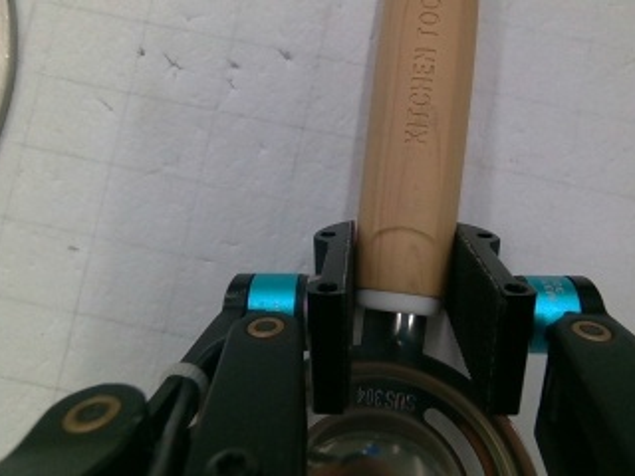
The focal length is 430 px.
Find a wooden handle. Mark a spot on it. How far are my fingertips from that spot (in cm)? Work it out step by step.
Where the fingertips would meet: pixel (398, 266), depth ≈ 11.4 cm
Wooden handle: pixel (429, 26), depth ≈ 8.9 cm
Forward = object depth - fingertip depth = 8.9 - 11.4 = -2.5 cm
Right of the fingertips ≈ 0.5 cm
Down from the fingertips ≈ -5.1 cm
Distance = sqrt(forward^2 + right^2 + down^2) = sqrt((-2.5)^2 + 0.5^2 + (-5.1)^2) = 5.7 cm
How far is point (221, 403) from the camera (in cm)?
5.2
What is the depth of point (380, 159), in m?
0.089
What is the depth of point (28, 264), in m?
0.110
